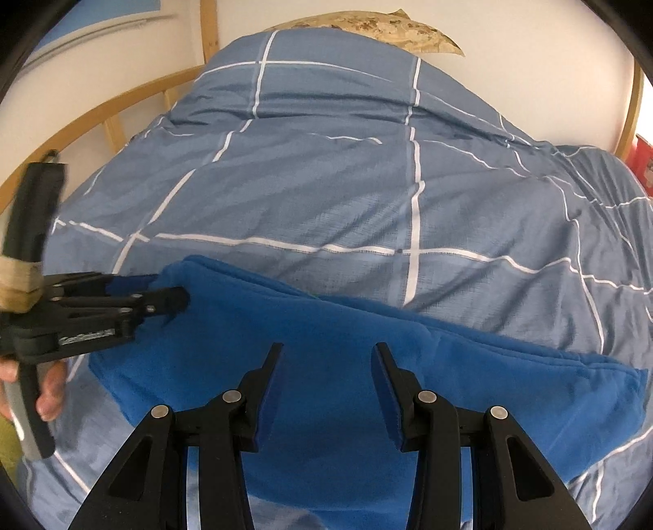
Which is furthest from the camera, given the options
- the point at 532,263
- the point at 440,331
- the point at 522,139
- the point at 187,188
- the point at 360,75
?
the point at 522,139

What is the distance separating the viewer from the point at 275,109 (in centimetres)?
43.1

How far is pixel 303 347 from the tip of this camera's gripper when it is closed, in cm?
3.6

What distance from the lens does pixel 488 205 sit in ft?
0.857

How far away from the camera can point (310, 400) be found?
14.6 cm

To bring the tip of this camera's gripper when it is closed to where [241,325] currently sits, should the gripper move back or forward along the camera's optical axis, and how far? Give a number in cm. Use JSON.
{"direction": "forward", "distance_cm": 3.6}

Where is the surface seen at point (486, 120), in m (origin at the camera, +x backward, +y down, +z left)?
(-0.482, -0.439, -0.428)

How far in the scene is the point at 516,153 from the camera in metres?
0.474

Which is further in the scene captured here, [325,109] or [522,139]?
[522,139]

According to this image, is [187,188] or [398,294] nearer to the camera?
[398,294]

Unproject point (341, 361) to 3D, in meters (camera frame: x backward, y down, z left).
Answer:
(-0.157, 0.052, -0.007)

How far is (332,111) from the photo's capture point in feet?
1.416

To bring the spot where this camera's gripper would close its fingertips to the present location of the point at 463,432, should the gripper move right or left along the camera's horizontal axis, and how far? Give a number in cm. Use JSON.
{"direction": "right", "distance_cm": 4.2}

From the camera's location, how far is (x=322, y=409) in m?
0.143

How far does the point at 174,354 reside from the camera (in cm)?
15.4

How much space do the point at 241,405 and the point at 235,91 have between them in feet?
1.956

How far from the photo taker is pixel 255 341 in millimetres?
161

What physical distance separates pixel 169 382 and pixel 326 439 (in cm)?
11.6

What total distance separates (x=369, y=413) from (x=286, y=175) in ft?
0.913

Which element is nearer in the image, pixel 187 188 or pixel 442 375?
pixel 442 375

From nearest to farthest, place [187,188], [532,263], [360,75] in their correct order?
[532,263] < [187,188] < [360,75]

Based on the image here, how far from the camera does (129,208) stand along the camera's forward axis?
279 millimetres

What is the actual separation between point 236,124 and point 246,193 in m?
0.280

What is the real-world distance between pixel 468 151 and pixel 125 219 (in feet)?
1.954

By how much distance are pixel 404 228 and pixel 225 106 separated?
19.31 inches

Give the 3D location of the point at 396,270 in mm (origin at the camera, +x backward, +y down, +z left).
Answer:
(-217, -9, -58)

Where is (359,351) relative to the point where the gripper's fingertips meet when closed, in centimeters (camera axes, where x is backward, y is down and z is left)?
(-3.0, 1.0, -1.8)
